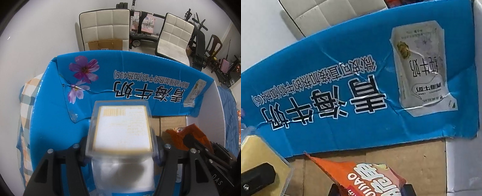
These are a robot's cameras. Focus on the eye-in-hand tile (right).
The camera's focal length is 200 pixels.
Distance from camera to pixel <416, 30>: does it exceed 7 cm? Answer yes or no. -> Yes
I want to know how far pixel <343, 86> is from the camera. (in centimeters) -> 16.8 cm
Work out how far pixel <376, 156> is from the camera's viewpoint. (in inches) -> 7.5 in
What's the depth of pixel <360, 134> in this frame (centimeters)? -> 19.2 cm
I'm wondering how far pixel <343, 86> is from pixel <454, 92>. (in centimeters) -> 9.3 cm
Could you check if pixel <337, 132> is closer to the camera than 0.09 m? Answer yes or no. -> No
